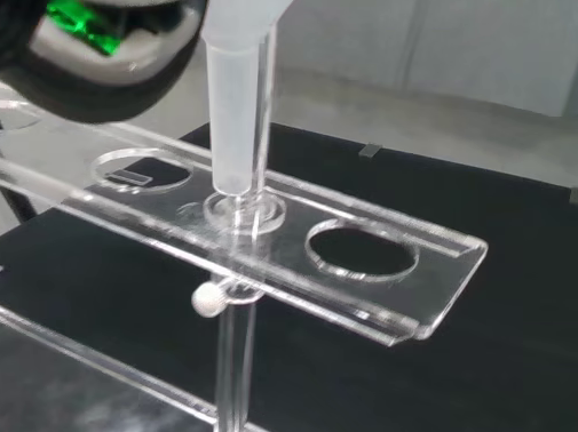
- distance from camera to the spot at pixel <377, 281>? Give it in cm. Round it. Reply in plain English.
- Estimated at 26 cm.
- The spot at pixel <353, 32> and the top plate at <441, 261>: which is further from the camera? Reply in plain English.
- The spot at pixel <353, 32> is further away.
- Can you tell how far the spot at pixel <268, 191> is from the camera? Give it in cm. Round it. Reply in plain English.
- It's roughly 32 cm from the lens.
- depth from camera for the spot at pixel <203, 429>
Give it in cm. Round it. Reply in plain English.
- The camera is 43 cm from the spot at pixel <203, 429>.
